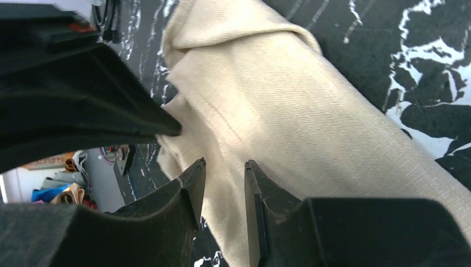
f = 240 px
Robot self-check: advance 13 millimetres in gripper direction; still short of the cloth at (267, 107)?
Yep
aligned with the cloth at (267, 107) within 20 millimetres?
Nope
